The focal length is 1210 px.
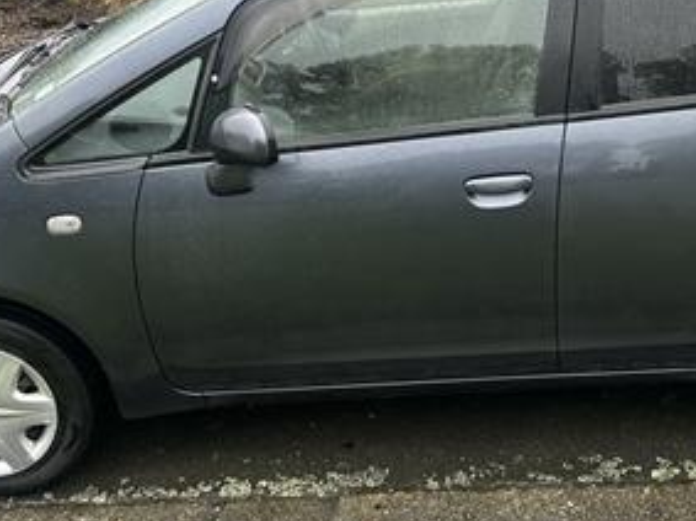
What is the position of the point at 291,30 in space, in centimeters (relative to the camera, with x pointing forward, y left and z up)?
(345, 16, 66)

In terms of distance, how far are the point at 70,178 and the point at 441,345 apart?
3.78 ft

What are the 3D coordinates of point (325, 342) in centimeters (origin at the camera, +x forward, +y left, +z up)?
(355, 6, -24)

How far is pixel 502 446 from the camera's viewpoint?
3866mm

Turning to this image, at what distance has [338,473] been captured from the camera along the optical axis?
3790 millimetres

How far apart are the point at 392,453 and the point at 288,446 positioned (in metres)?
0.34

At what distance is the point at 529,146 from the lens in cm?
332

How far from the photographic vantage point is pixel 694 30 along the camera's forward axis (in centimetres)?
334

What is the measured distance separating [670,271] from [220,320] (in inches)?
51.3

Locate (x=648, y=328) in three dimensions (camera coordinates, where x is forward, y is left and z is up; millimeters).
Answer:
(3507, -885, -201)

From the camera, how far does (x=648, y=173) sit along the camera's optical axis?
10.8 feet

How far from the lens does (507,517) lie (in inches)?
137

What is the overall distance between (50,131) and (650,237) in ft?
5.63

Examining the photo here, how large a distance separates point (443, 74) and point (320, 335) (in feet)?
2.73

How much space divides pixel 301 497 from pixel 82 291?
0.88 m

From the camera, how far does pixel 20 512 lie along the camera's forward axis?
376 cm

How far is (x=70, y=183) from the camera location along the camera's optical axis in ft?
11.3

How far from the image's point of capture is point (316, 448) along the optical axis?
3.94m
